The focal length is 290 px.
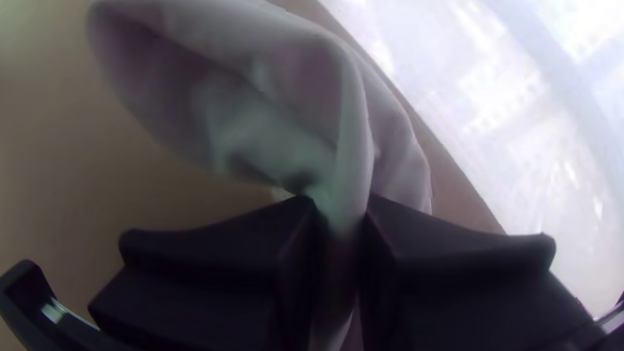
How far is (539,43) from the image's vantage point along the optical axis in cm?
33.7

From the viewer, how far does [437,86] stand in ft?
1.61

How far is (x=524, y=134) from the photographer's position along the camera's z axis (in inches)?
17.52

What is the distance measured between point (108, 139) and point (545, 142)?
677 mm

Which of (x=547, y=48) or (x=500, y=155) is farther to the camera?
(x=500, y=155)

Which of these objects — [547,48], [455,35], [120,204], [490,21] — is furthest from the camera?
[455,35]

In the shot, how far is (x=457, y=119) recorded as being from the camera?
0.48m

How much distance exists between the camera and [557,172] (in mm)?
416

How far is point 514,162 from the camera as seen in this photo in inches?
19.05

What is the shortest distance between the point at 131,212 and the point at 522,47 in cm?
61.3

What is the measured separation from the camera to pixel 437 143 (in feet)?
1.24

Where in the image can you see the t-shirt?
(273, 73)

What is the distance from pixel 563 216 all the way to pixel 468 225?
33.9 centimetres

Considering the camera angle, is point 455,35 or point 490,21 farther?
point 455,35

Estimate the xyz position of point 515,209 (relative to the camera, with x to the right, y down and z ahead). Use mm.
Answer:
(400, 88, 463)

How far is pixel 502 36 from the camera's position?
15.24 inches

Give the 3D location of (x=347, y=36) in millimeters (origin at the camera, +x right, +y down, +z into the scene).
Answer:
(53, -215, 402)

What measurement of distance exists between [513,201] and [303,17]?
521 mm
